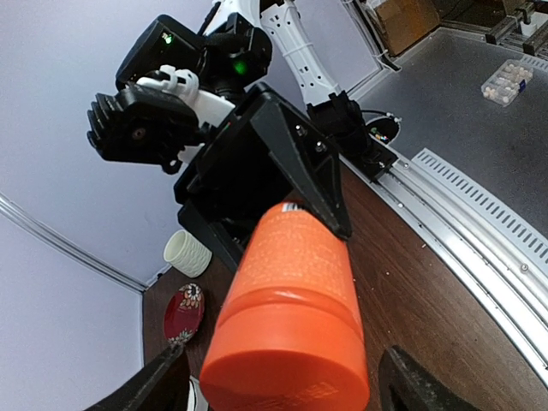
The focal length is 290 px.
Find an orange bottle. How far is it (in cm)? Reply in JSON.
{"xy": [288, 347], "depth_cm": 6.4}
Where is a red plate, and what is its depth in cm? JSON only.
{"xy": [183, 316], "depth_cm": 62.7}
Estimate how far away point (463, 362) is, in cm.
27.2
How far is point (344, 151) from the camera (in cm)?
56.1
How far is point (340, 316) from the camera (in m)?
0.079
